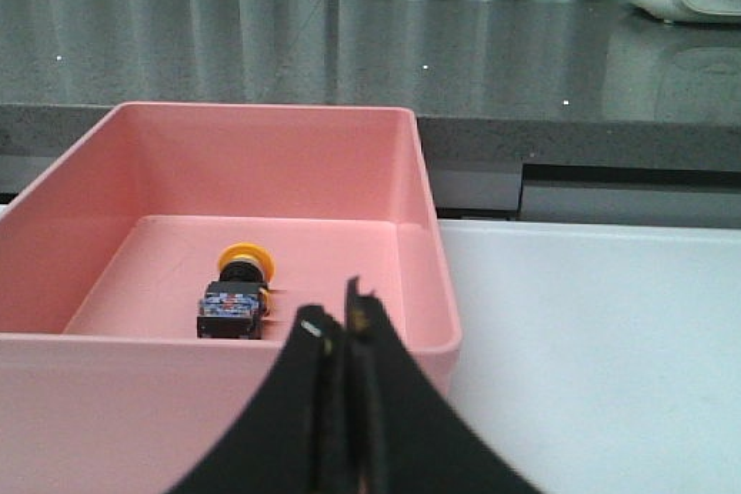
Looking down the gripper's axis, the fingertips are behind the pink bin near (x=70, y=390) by 14.1cm.
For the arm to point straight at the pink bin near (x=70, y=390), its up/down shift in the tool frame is 11.8cm down.
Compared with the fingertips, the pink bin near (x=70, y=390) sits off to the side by 11.0cm to the left.
